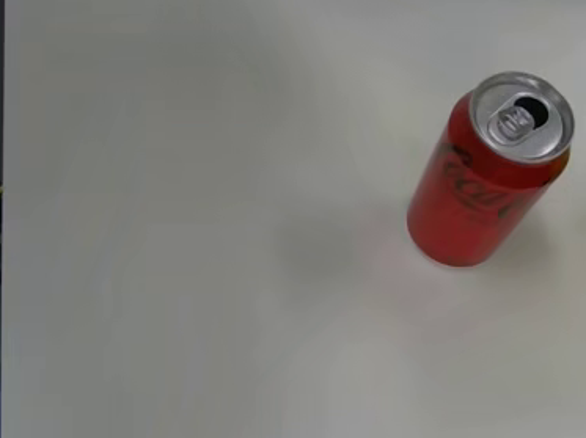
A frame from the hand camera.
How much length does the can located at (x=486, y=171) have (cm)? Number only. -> 12.6
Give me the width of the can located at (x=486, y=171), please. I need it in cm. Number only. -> 6.3
